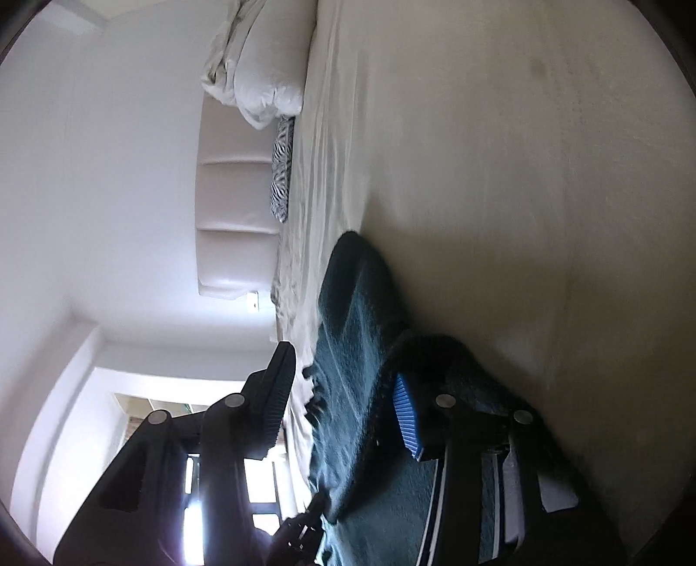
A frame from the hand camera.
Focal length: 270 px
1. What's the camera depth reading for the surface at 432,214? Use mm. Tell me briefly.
113 mm.
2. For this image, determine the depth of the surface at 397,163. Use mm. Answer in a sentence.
It's roughly 145 mm from the lens.
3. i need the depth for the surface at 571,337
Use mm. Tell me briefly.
Roughly 48 mm.
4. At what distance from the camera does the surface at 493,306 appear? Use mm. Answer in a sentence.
It's about 77 mm away.
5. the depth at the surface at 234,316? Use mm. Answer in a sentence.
It's roughly 2118 mm from the lens.
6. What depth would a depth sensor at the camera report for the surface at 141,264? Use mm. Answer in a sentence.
The surface at 141,264 sits about 1757 mm away.
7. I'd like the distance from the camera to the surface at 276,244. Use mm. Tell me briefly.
Somewhere near 1811 mm.
